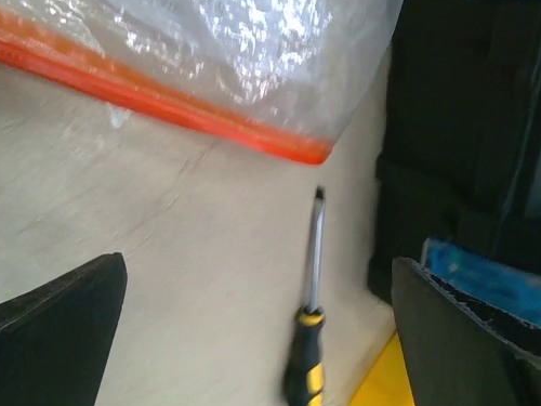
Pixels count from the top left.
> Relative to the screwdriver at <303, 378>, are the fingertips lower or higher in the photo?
higher
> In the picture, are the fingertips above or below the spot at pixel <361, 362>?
above
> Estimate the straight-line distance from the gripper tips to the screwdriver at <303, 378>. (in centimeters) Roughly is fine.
24 centimeters
